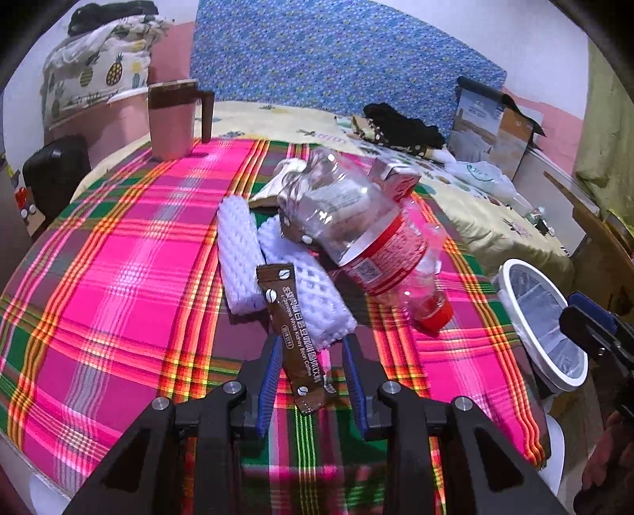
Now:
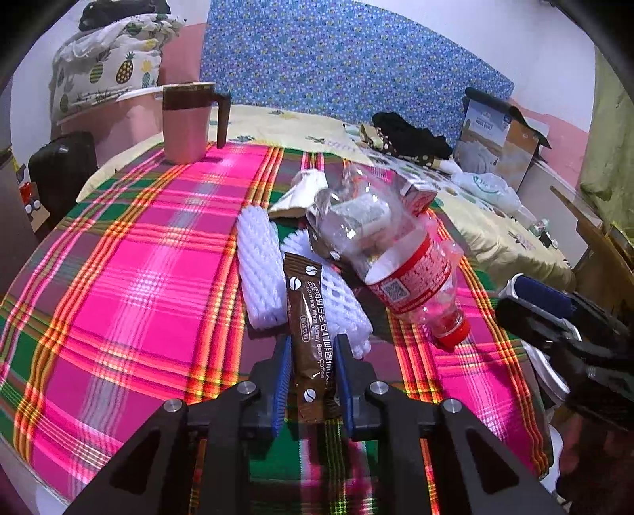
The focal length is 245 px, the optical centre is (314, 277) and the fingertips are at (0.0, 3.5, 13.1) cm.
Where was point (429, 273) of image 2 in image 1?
[401, 252]
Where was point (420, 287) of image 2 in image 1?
[392, 266]
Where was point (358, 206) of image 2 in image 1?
[333, 191]
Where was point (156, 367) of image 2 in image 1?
[135, 352]
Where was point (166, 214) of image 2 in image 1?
[151, 209]
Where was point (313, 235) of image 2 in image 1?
[284, 220]
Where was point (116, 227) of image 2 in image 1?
[104, 223]
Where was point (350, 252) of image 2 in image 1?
[325, 236]
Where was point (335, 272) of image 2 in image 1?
[310, 257]
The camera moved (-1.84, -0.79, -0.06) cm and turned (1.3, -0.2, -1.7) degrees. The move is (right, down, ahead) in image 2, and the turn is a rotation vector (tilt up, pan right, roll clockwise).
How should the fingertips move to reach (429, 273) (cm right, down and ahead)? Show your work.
Match in image 1: (401, 252)
Lens distortion: too large to triangulate
Depth by eye ≈ 14.2 cm
Right of the camera ≈ 7.2 cm
Down from the camera ≈ -0.2 cm
Offset = (right, down, depth) - fingertips = (7.2, -0.2, 14.2) - (0.0, 3.5, 13.1) = (7.2, -3.7, 1.1) cm
If I closed now, would that point be between the fingertips? no
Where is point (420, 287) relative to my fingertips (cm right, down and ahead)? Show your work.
Match in image 1: (392, 266)
Lens distortion: too large to triangulate
Depth by eye ≈ 14.4 cm
Right of the camera ≈ 6.7 cm
Down from the camera ≈ 0.6 cm
Offset = (right, down, depth) - fingertips = (6.7, 0.6, 14.4) - (0.0, 3.5, 13.1) = (6.7, -2.9, 1.3) cm
If I closed now, would that point be between the fingertips? no
